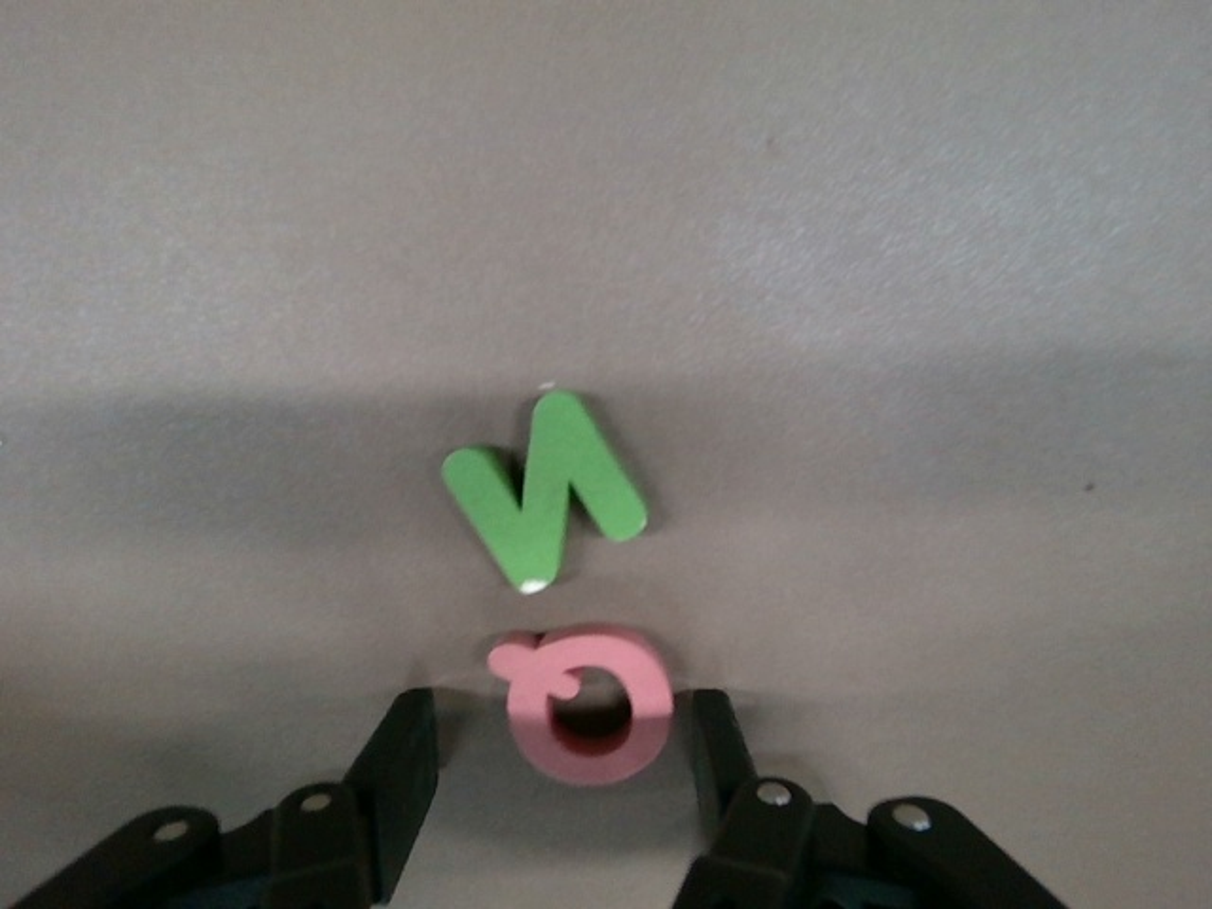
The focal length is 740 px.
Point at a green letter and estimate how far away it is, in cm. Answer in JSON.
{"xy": [570, 455], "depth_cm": 14.0}
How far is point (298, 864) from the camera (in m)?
0.094
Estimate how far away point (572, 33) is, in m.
0.137
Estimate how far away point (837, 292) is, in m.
0.142
